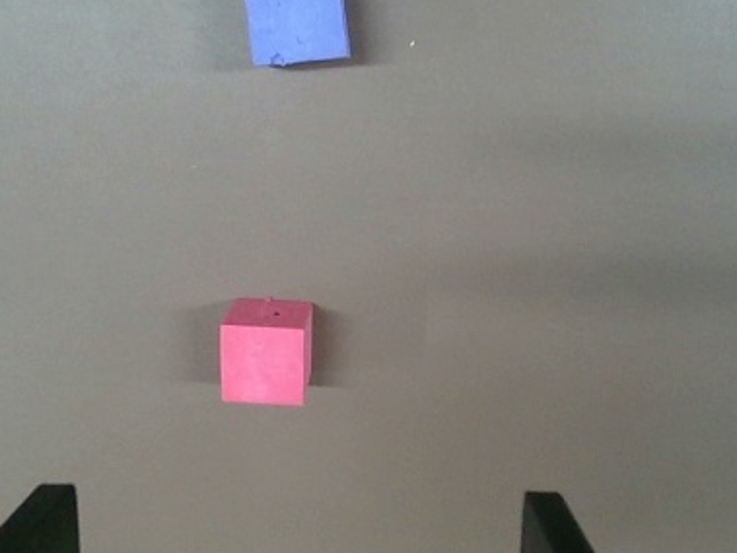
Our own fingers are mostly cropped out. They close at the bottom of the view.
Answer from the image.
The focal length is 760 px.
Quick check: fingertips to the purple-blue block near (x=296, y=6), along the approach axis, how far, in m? 0.330 m
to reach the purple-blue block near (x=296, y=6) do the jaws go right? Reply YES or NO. NO
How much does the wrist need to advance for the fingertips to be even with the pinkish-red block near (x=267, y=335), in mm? 365 mm
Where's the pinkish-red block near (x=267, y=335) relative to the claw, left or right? left
